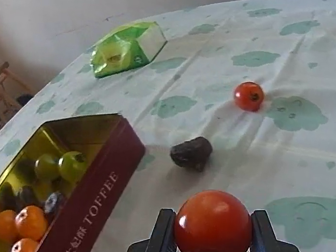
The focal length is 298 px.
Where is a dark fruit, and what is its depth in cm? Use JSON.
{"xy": [191, 152], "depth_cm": 26.6}
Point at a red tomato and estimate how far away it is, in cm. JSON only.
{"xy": [212, 235], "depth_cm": 10.4}
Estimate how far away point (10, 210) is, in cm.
30.1
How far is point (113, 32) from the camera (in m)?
0.520
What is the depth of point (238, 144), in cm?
28.9
